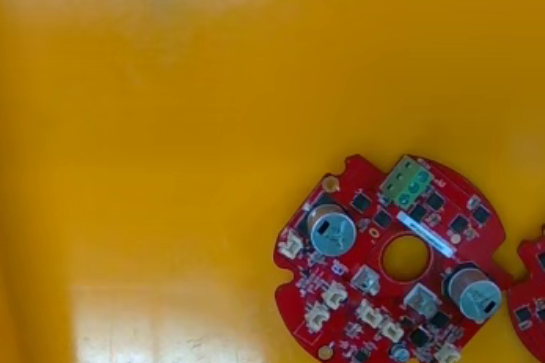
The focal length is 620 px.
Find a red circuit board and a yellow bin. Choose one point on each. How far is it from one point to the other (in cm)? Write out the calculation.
Red circuit board: at (449, 208), depth ≈ 23.4 cm
Yellow bin: at (115, 85), depth ≈ 22.3 cm
Difference in the image plane ≈ 13.1 cm
Depth difference = 23.4 − 22.3 = 1.1 cm
Total distance = √(difference in the image plane² + depth difference²) = √(13.1² + 1.1²) = 13.1 cm
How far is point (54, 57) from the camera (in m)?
0.219
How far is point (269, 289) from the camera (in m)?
0.259
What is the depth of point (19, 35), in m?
0.216
